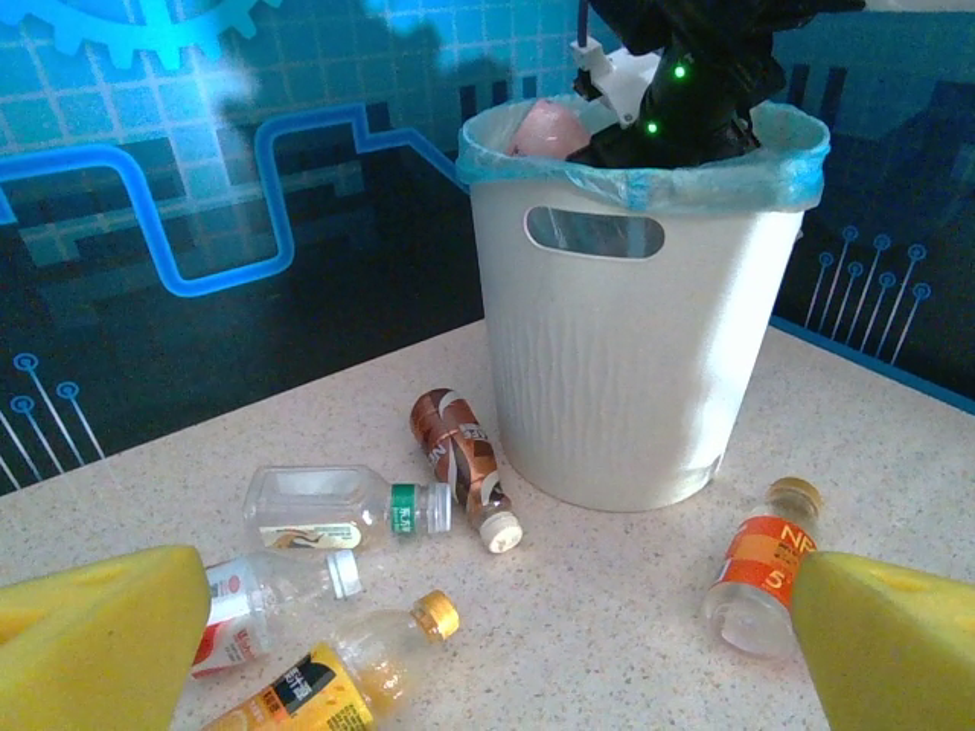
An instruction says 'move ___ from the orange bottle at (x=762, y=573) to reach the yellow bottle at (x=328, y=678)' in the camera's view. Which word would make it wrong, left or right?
right
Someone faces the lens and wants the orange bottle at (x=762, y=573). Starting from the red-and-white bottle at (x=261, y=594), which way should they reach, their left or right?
left
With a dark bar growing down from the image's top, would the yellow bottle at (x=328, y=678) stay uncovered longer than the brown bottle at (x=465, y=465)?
yes
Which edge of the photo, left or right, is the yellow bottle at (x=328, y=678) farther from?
right
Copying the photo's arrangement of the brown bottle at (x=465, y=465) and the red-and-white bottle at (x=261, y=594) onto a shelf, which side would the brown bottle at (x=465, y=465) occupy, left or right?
right
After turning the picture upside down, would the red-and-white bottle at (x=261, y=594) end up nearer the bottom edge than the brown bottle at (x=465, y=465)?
no
